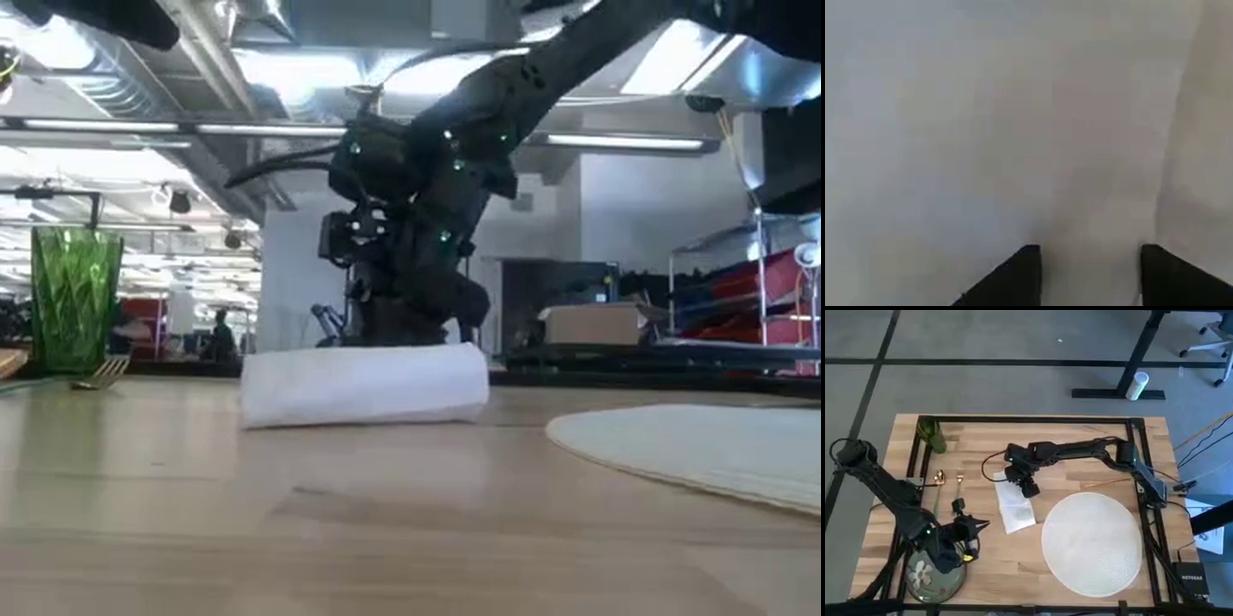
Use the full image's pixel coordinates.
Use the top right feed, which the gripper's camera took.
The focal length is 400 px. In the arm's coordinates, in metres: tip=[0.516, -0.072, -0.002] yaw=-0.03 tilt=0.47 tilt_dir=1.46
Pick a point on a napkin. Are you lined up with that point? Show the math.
Napkin: pixel (943, 140)
Spot straight below the gripper: (1088, 268)
Gap right in the picture ≈ -0.040 m
Gap up in the picture ≈ 0.034 m
Picture right, in the arm's axes = (cos(yaw), sin(yaw)) = (cos(-0.03), sin(-0.03)) = (1.000, -0.030)
Picture up, in the arm's axes = (-sin(yaw), cos(yaw)) = (0.030, 1.000)
Move = gap right × picture right + gap up × picture up = -0.040 × (1.000, -0.030) + 0.034 × (0.030, 1.000) = (-0.039, 0.035) m
New position = tip + move = (0.516, -0.072) + (-0.039, 0.035) = (0.477, -0.037) m
Distance to move = √((-0.039)² + 0.035²) = 0.052 m
Lined up (within 0.02 m)? 0.052 ≥ 0.02, so no
